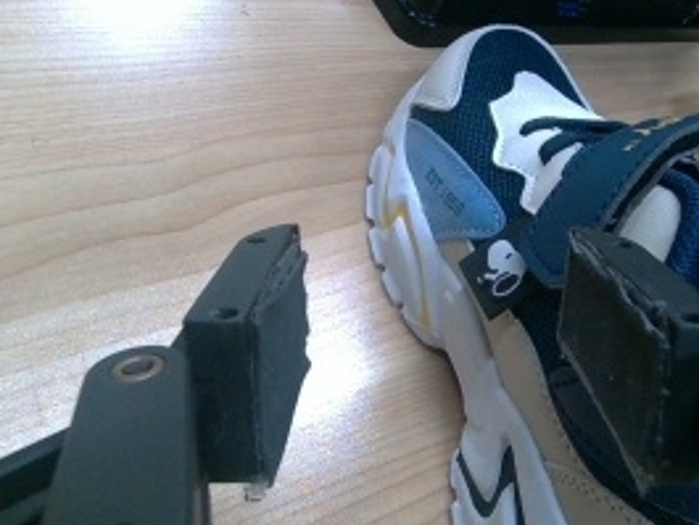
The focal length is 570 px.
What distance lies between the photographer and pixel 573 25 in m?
0.31

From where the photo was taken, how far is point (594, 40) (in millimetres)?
324

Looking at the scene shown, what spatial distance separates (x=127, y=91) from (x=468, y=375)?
0.15m

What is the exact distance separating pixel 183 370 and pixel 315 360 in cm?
9.8

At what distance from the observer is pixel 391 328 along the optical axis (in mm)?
183

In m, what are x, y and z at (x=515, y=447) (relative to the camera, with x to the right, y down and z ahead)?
(0.041, 0.045, 0.136)

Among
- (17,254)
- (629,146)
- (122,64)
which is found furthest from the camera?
(122,64)

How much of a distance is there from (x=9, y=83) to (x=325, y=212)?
10.6 centimetres

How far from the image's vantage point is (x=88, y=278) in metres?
0.16

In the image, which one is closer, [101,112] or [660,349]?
[660,349]

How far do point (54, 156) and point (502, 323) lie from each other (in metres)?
0.14

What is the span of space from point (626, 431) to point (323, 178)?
0.15m

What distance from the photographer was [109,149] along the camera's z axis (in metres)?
0.19

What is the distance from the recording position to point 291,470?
0.15 metres

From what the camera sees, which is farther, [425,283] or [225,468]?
[425,283]

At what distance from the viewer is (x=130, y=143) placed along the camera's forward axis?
0.626 ft

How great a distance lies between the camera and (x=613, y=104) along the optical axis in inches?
11.71

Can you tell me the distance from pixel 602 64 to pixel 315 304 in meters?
0.24

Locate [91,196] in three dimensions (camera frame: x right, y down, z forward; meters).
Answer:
(-0.076, -0.019, 0.176)

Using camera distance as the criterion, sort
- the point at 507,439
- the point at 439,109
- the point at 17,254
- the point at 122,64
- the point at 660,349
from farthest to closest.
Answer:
the point at 122,64 → the point at 439,109 → the point at 17,254 → the point at 507,439 → the point at 660,349

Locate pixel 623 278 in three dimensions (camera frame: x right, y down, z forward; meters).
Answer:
(0.041, 0.002, 0.082)

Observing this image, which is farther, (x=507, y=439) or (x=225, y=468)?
(x=507, y=439)

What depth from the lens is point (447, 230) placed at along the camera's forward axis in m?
0.16
